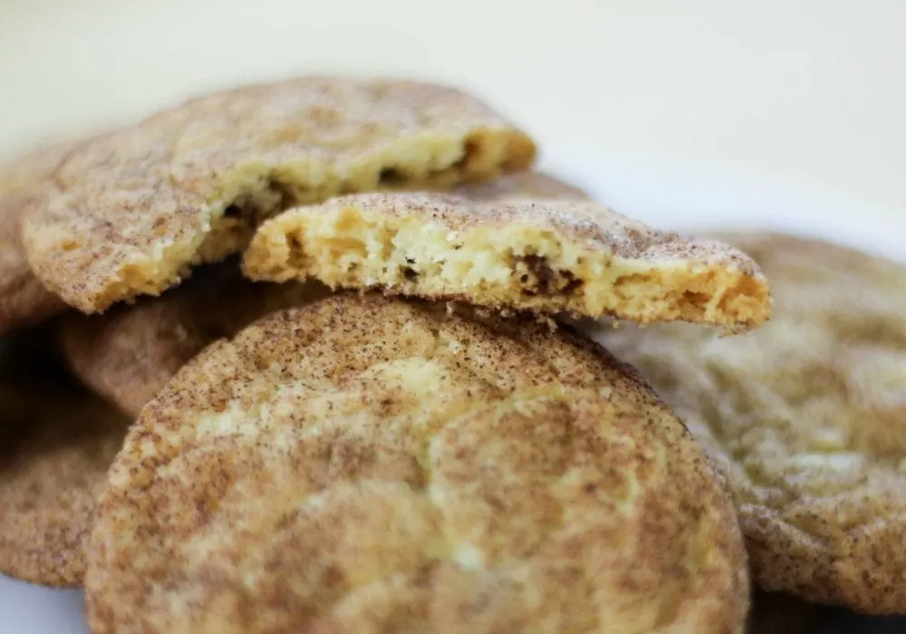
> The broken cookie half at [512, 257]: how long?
around 62 mm
